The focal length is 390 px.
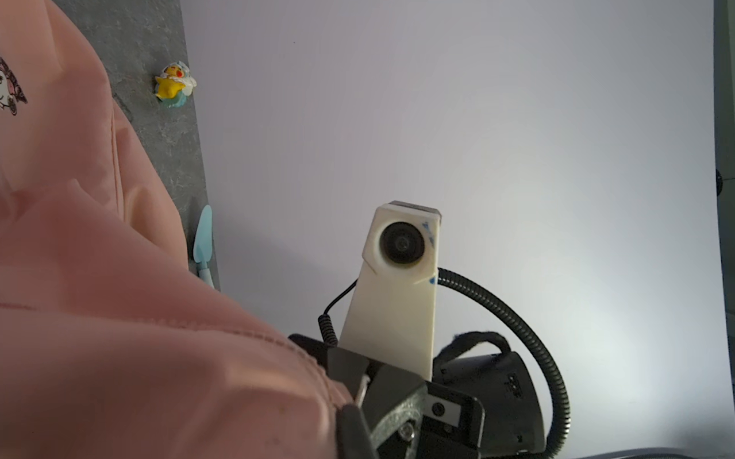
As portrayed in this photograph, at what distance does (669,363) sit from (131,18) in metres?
1.061

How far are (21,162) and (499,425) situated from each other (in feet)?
1.200

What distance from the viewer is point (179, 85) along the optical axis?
1.694 ft

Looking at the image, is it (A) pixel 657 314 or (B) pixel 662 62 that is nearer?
(B) pixel 662 62

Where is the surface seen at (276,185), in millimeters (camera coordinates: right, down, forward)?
(-180, -82, 737)

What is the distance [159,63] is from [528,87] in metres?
0.631

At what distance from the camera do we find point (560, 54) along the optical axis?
0.726 m

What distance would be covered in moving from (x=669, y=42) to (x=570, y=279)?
42.4 cm

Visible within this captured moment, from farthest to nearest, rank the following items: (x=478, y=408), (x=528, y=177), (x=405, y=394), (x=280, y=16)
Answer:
1. (x=528, y=177)
2. (x=280, y=16)
3. (x=478, y=408)
4. (x=405, y=394)

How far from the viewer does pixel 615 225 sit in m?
0.774

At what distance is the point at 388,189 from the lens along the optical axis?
2.456 ft

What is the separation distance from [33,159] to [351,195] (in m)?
0.533

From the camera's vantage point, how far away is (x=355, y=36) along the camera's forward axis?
70.6 centimetres

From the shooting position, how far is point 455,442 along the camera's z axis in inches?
7.65

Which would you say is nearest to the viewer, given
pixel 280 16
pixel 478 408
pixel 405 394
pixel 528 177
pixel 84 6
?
pixel 405 394

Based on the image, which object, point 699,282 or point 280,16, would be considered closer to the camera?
point 280,16

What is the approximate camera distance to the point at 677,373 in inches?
32.10

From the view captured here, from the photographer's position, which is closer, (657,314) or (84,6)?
(84,6)

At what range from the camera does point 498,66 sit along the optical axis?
72.5 centimetres

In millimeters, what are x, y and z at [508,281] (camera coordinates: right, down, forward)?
(261, 89, 783)

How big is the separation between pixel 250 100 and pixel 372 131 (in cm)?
24.0

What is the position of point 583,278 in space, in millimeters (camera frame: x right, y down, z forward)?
(396, 82, 786)

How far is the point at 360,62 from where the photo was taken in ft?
2.339
